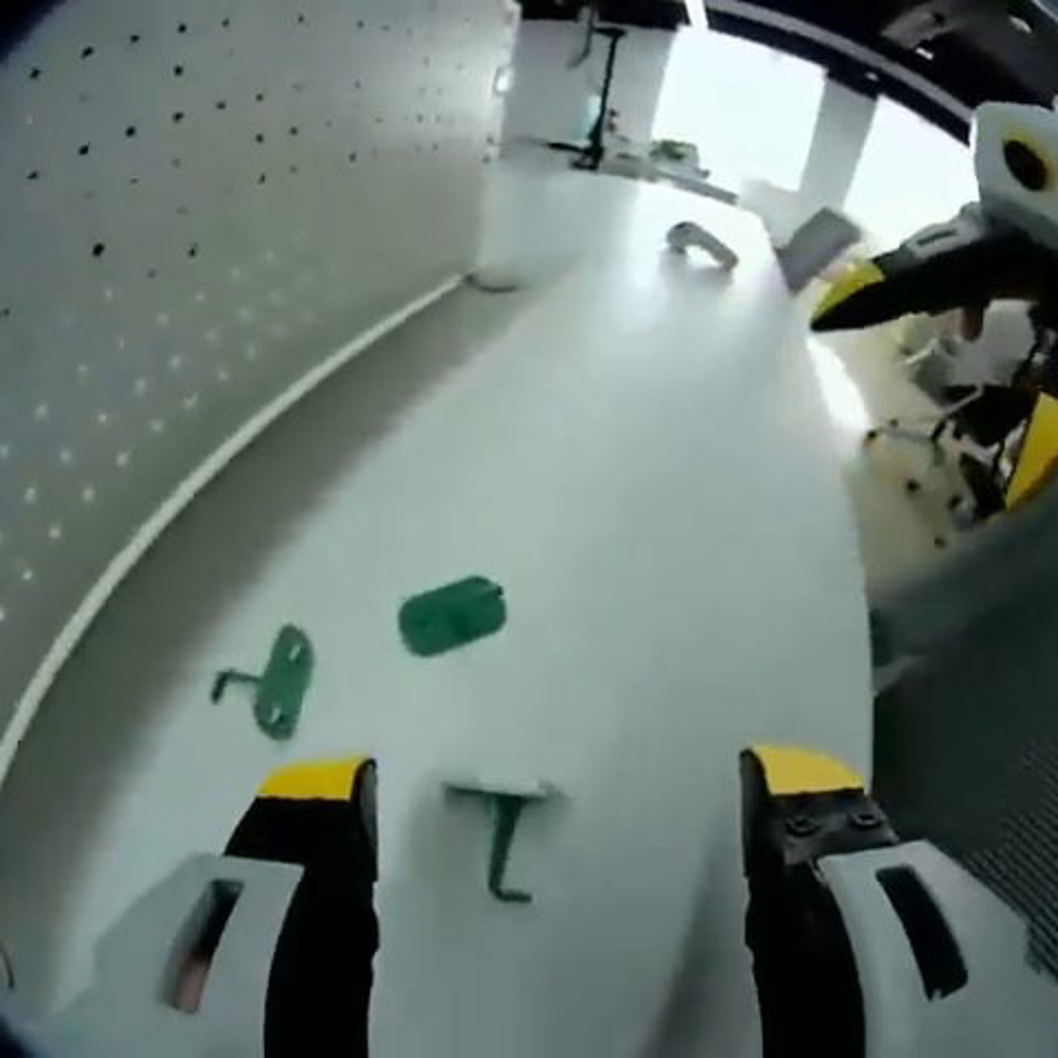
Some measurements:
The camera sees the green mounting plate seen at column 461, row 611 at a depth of 18 centimetres.
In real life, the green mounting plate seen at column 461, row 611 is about 4 centimetres long.
